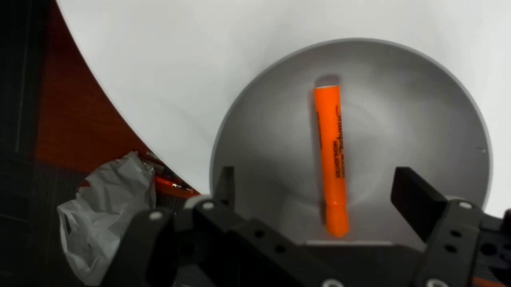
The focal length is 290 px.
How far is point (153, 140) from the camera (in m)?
0.239
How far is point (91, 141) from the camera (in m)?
1.030
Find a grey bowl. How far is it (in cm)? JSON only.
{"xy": [431, 128], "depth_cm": 20.3}
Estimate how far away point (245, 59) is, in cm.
22.6
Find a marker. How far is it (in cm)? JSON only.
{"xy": [332, 155], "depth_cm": 20.1}
